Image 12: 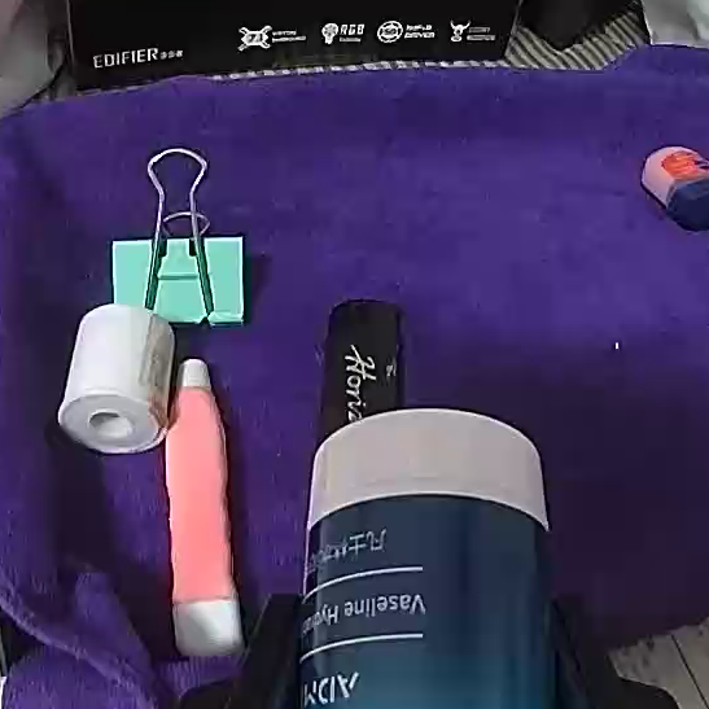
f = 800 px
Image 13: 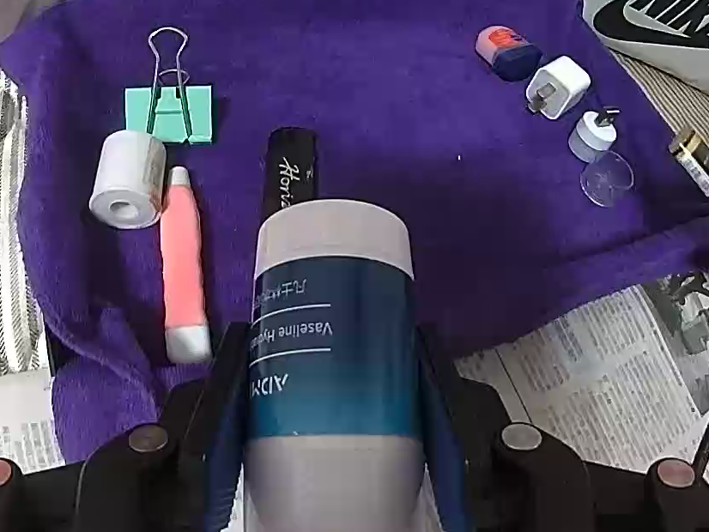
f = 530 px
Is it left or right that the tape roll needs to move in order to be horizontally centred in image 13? right
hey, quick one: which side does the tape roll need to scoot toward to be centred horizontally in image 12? right
